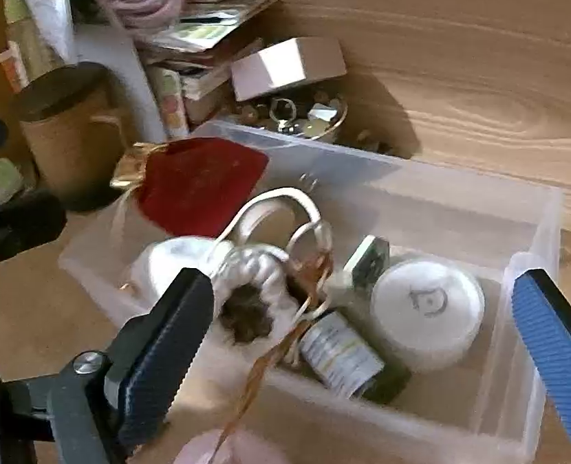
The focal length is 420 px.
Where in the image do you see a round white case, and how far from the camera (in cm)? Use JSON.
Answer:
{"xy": [428, 304], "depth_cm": 22.6}

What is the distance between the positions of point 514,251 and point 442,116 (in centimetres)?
14.5

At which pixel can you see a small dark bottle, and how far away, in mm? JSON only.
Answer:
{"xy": [351, 357], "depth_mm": 200}

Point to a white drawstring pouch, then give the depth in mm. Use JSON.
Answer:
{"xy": [258, 278], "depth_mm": 216}

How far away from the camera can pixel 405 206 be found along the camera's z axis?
0.275 m

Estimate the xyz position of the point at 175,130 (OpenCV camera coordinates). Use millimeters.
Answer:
(-98, -85, 357)

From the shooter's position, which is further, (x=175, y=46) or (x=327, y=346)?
(x=175, y=46)

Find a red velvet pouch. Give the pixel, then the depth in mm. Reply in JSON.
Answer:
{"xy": [203, 182], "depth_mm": 259}

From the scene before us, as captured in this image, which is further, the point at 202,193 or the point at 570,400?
the point at 202,193

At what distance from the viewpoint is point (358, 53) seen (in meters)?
0.341

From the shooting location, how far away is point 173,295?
10.0 cm

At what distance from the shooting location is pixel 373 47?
33.0 centimetres

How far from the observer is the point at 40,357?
26.7 cm

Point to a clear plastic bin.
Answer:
[533, 230]

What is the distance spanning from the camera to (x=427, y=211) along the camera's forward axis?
26.9 centimetres

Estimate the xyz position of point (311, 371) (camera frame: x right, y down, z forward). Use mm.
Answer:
(12, 73, 215)

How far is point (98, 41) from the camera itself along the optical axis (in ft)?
1.037

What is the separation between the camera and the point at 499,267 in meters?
0.267

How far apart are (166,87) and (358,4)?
0.175m

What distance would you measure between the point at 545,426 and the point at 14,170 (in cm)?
51.4

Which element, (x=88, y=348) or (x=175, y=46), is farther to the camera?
(x=175, y=46)

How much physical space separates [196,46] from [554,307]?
0.287 meters
